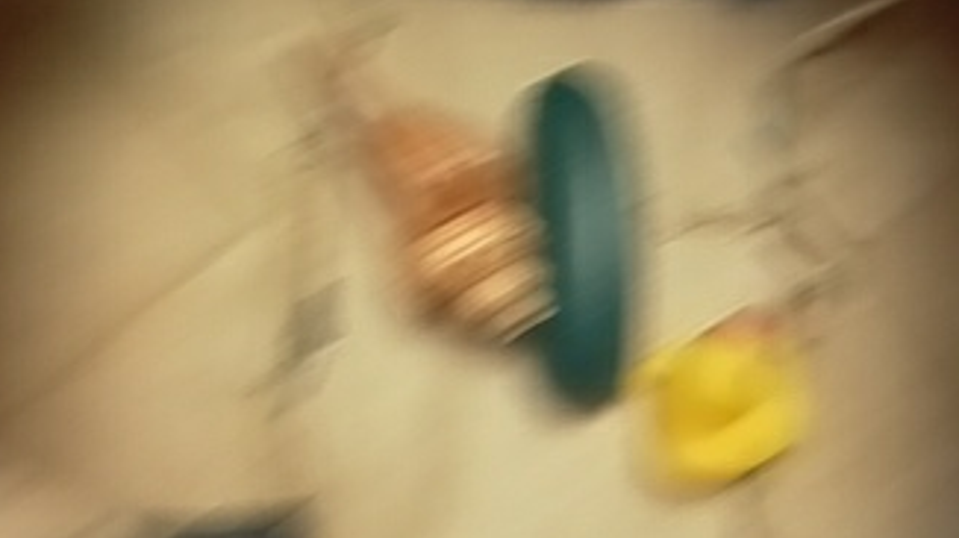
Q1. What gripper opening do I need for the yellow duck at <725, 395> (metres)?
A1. ~0.040 metres

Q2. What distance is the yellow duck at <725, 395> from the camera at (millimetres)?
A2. ~219 millimetres

